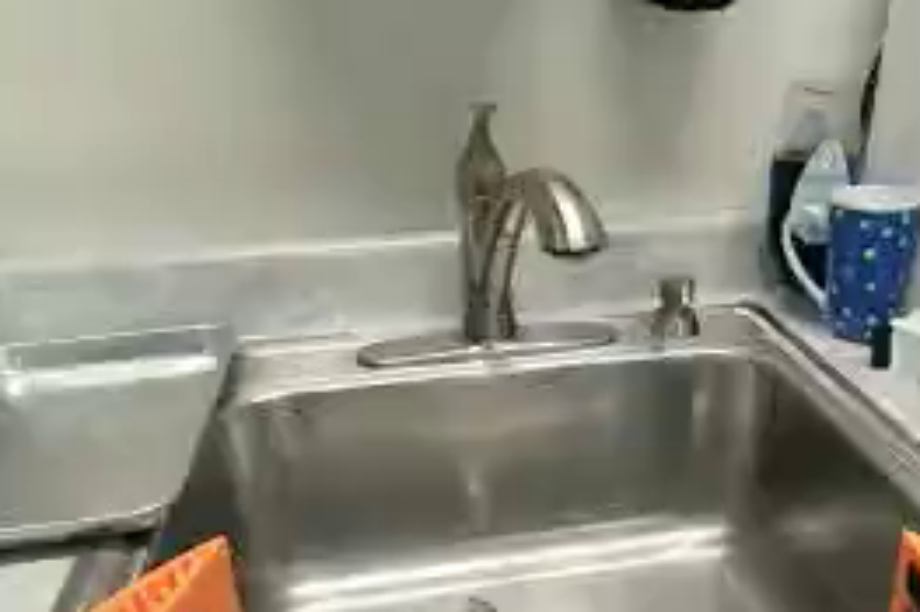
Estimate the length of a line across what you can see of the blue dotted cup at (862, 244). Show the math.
Actual span: about 11.2 cm
Endpoints: (829, 206), (905, 293)
Span in pixels = sqrt((905 - 829)^2 + (293 - 206)^2) = 116 px
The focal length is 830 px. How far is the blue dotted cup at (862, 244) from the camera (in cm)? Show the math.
Distance from the camera = focal length * actual span / span in pixels = 830 * 11.2 / 116 = 80.1 cm
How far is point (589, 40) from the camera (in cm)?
83.3
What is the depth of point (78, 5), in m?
0.728
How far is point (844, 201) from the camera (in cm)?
79.4
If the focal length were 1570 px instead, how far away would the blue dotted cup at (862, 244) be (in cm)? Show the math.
Distance from the camera = focal length * actual span / span in pixels = 1570 * 11.2 / 116 = 151.6 cm
